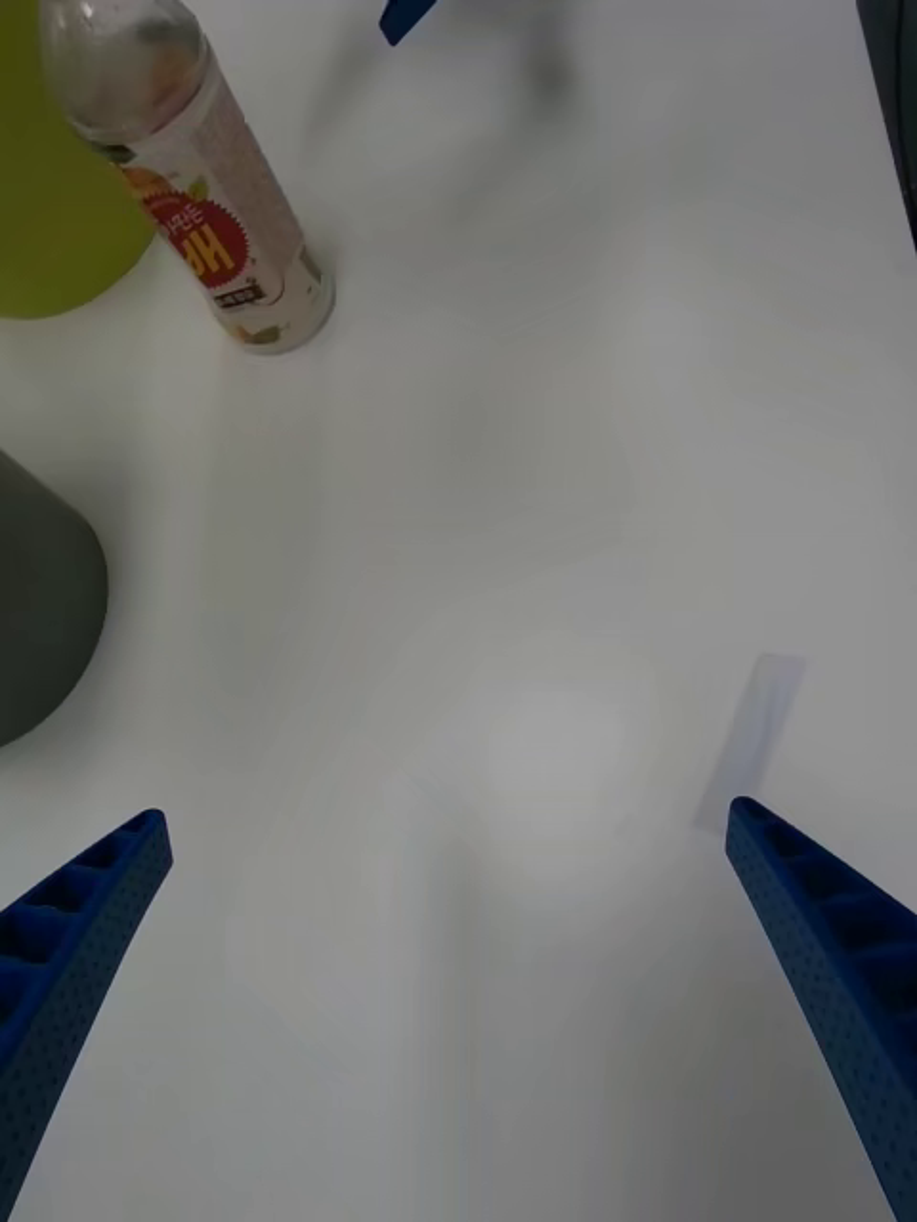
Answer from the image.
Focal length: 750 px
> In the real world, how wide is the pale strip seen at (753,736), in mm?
18 millimetres.
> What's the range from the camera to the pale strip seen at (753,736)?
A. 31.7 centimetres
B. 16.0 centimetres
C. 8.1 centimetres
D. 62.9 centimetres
A
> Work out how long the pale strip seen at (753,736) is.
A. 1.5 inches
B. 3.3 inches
B
